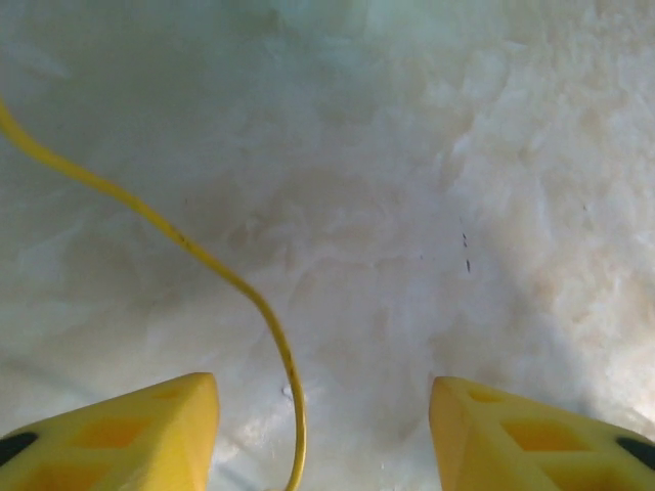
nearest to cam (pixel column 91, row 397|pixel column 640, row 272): pixel column 91, row 397
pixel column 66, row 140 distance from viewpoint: 131 mm
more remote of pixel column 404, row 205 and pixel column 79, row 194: pixel column 404, row 205
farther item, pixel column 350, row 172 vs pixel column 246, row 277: pixel column 350, row 172
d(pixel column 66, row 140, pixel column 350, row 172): 110 mm
